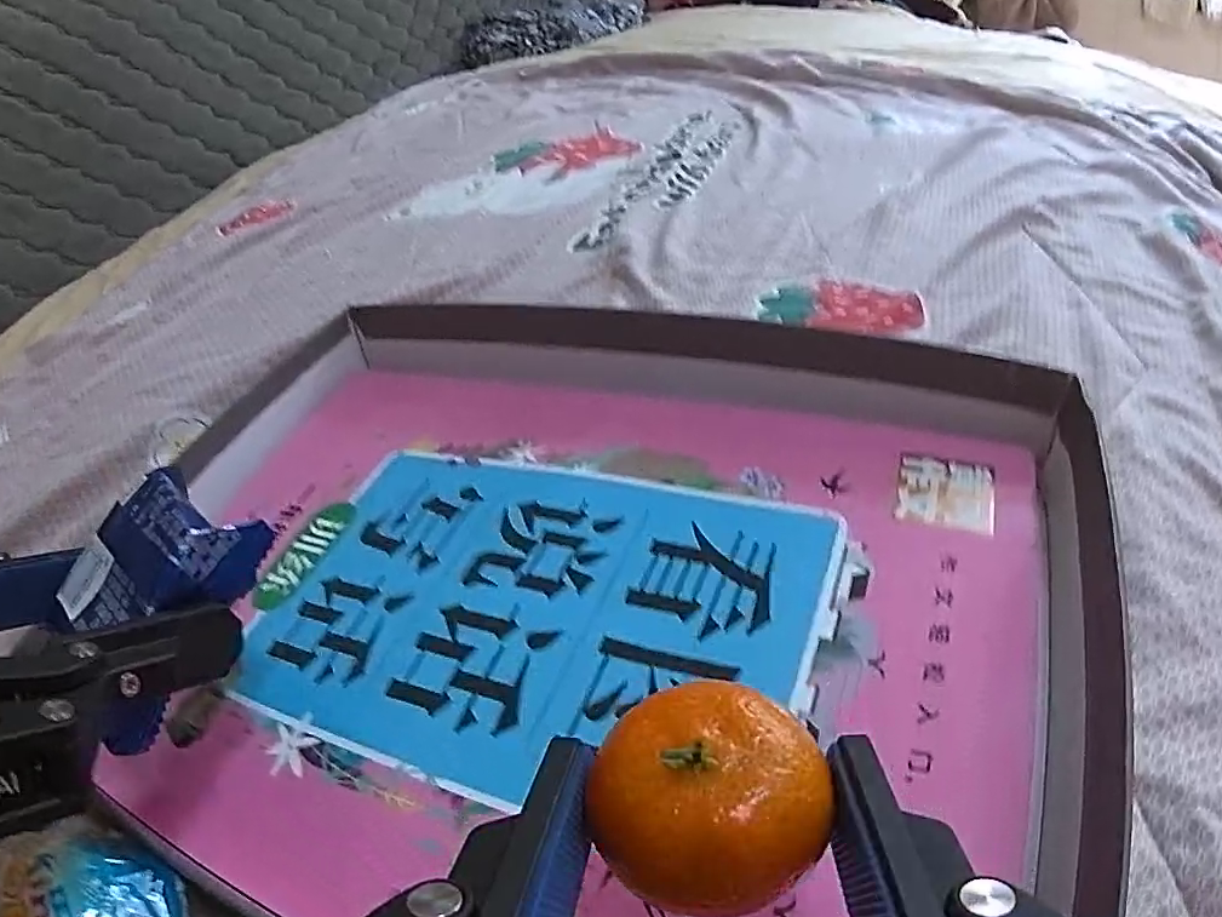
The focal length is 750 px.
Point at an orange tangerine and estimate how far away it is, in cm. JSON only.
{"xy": [710, 797], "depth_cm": 9.8}
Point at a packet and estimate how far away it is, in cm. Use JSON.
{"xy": [144, 559], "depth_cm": 14.4}
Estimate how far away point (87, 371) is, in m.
0.340
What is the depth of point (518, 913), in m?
0.073
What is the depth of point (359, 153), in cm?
55.9
